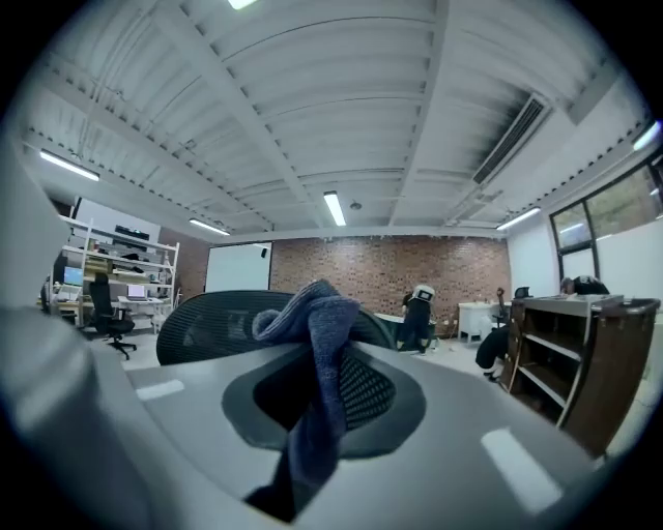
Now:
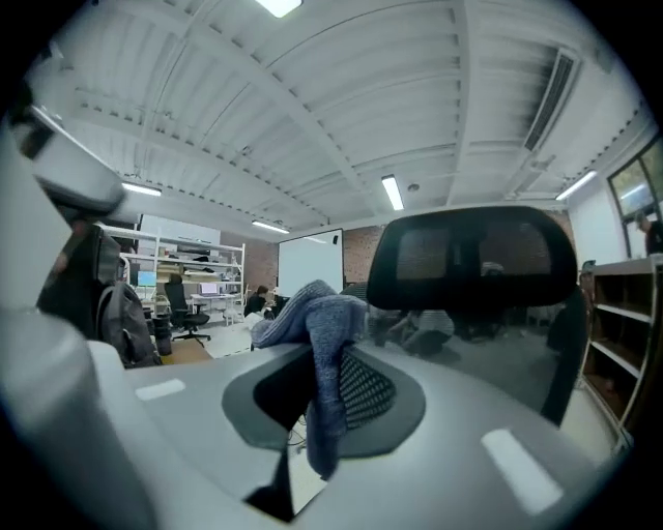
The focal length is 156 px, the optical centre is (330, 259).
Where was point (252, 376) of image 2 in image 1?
on the gripper
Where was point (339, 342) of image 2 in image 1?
on the gripper
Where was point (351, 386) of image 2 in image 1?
on the gripper
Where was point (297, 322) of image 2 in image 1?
on the gripper
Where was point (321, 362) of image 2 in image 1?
on the gripper
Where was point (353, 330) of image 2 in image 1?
on the gripper
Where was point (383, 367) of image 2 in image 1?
on the gripper
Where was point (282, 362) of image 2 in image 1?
on the gripper
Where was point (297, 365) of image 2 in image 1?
on the gripper
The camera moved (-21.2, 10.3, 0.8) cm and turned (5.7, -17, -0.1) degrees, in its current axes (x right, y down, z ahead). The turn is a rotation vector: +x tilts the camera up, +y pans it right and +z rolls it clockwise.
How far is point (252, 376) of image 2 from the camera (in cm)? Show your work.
In image 1: it moves with the camera, so can't triangulate
Depth ≈ 5.4 cm
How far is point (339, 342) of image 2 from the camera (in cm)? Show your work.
In image 1: it moves with the camera, so can't triangulate
Depth ≈ 8.6 cm
